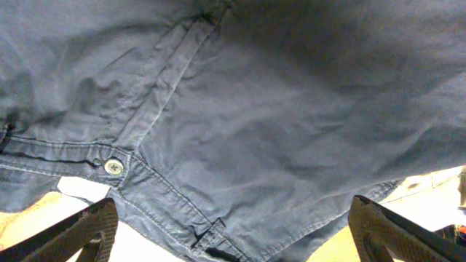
L/R of the grey garment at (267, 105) w.r.t. gripper = right
fingertip approach distance the grey garment (inches) = 6
